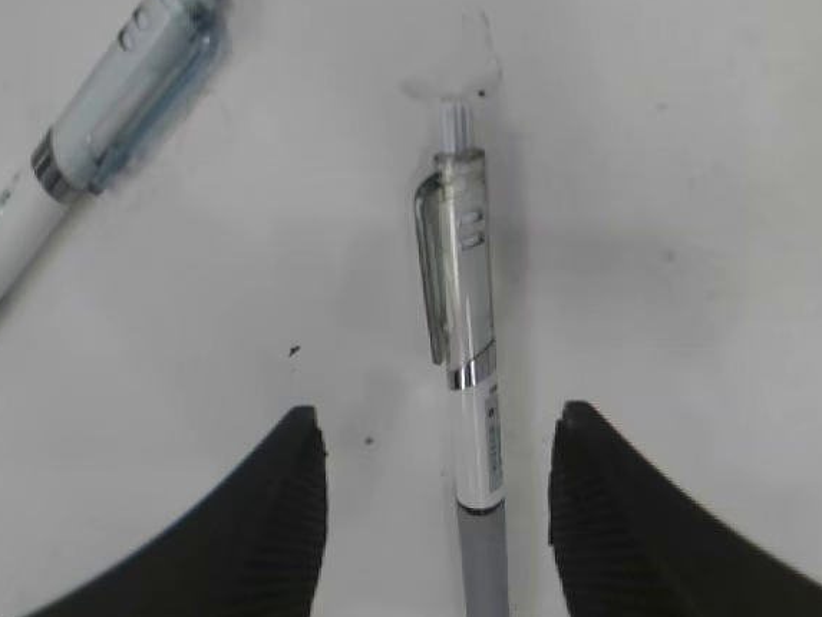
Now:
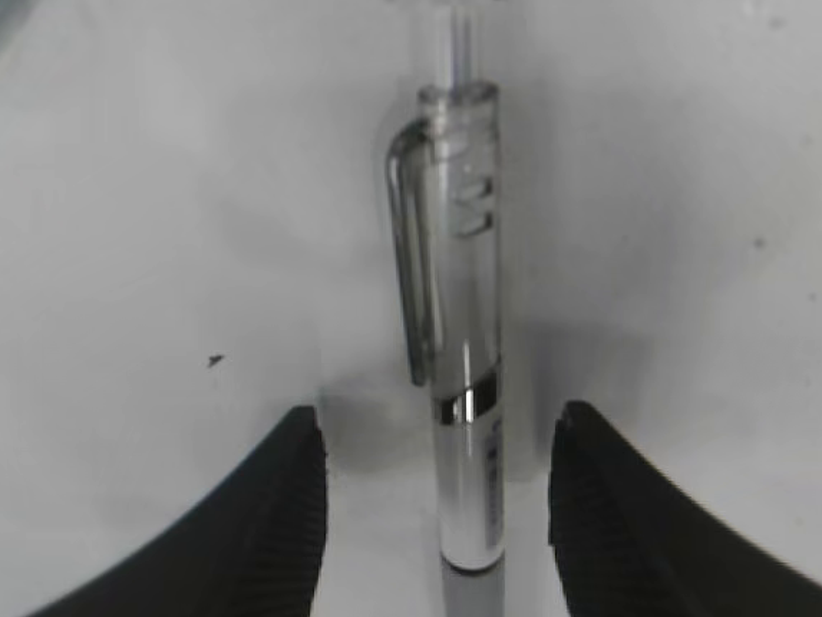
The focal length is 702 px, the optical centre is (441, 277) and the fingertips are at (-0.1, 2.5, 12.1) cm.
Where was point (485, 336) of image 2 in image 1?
[482, 321]
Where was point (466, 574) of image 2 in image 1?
[474, 513]
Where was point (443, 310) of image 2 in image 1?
[453, 304]
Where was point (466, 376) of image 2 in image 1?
[470, 350]
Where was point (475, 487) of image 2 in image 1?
[479, 438]
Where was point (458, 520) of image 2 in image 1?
[466, 468]
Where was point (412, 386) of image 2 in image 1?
[433, 366]
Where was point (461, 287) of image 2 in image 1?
[464, 285]
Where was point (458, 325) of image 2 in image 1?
[463, 313]
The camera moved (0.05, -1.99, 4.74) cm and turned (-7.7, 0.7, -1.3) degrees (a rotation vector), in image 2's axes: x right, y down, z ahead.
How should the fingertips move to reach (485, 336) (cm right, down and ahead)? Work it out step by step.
Match in image 1: (482, 321)
Lens distortion: small
Corrected for the turn = (482, 321) rotated by (7.7, -0.7, 1.3) degrees = (473, 227)
Shift in y = 227 - 336 = -109 px
Pixels from centre = 227 - 277 = -50 px
Depth = (focal length * move down - pixels from centre * move ahead) / shift = (702 * (-1.99) - (-50) * 4.74) / (-109) = (-1396.98 - (-237)) / (-109) = -1159.98 / (-109) = 10.6 cm
Right of the camera = (x - centre x) * depth / focal length = (485 - 441) * 10.6 / 702 = 0.7 cm
Down from the camera = (y - centre y) * depth / focal length = (336 - 277) * 10.6 / 702 = 0.9 cm
Offset = (right, down, depth) - fingertips = (0.7, 0.9, 10.6) - (-0.1, 2.5, 12.1) = (0.8, -1.6, -1.5) cm
Would closing now pinch that exact spot? no
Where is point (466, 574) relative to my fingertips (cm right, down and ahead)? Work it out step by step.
Match in image 1: (474, 513)
Lens distortion: small
Corrected for the turn = (474, 513) rotated by (7.7, -0.7, 1.3) degrees = (460, 412)
Shift in y = 412 - 574 = -162 px
Pixels from centre = 412 - 277 = 135 px
Depth = (focal length * move down - pixels from centre * move ahead) / shift = (702 * (-1.99) - 135 * 4.74) / (-162) = (-1396.98 - 639.9) / (-162) = -2036.88 / (-162) = 12.6 cm
Right of the camera = (x - centre x) * depth / focal length = (466 - 441) * 12.6 / 702 = 0.4 cm
Down from the camera = (y - centre y) * depth / focal length = (574 - 277) * 12.6 / 702 = 5.3 cm
Offset = (right, down, depth) - fingertips = (0.4, 5.3, 12.6) - (-0.1, 2.5, 12.1) = (0.5, 2.8, 0.5) cm
Would closing now pinch that exact spot? no
